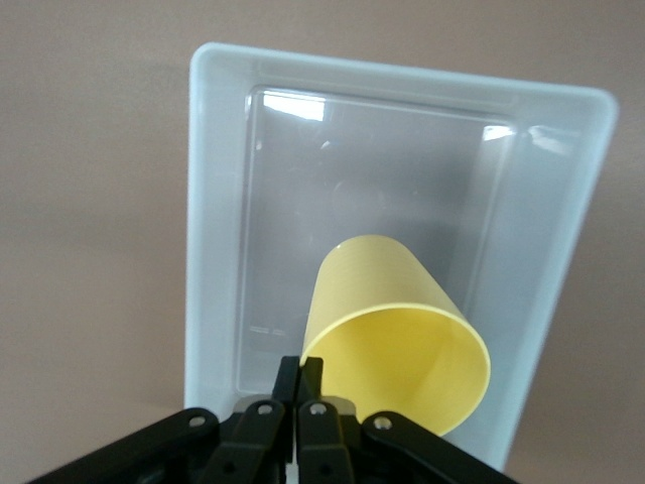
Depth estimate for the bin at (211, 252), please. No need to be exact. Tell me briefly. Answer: The camera is 11 inches from the bin at (211, 252).
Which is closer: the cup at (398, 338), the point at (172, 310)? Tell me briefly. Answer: That would be the cup at (398, 338).
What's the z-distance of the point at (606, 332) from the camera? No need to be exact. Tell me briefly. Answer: The depth is 14 inches.
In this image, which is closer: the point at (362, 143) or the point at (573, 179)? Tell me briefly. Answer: the point at (573, 179)
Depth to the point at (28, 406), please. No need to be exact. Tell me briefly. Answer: That's 16 inches.
